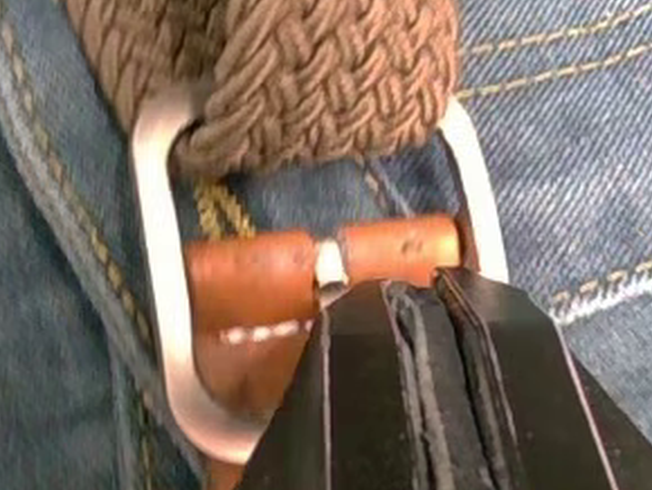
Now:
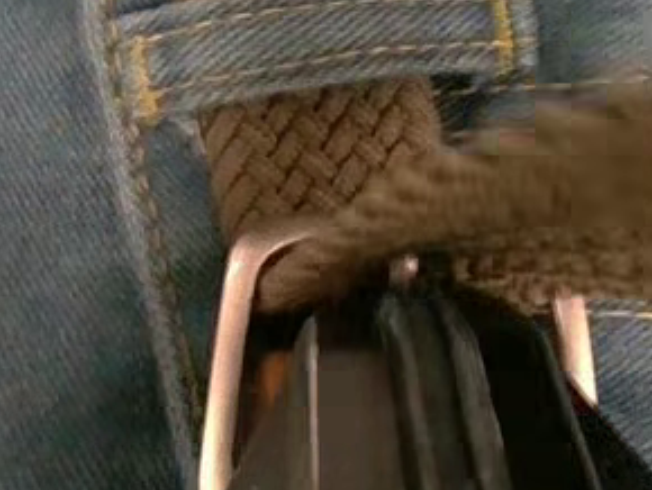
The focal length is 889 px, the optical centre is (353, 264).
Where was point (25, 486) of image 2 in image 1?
out of view
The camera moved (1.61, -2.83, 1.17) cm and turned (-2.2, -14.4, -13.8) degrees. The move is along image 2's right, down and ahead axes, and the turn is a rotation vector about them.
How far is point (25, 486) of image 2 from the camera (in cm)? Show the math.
Same point in image 1: out of view, so can't triangulate
Estimated depth: about 10.3 cm
